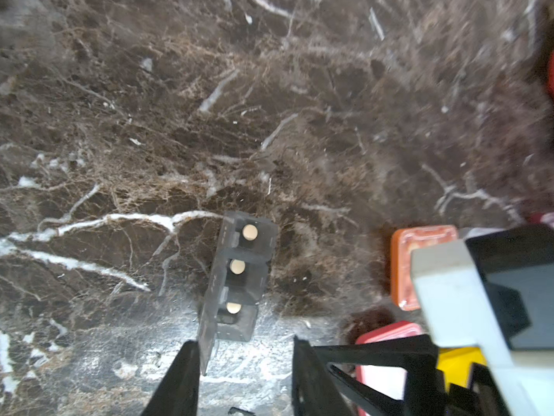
The lateral correction needed for the orange box at pixel [415, 238] is to the right.
Along the tool axis, the orange box at pixel [415, 238] sits beyond the tool tip by 13.3 centimeters.
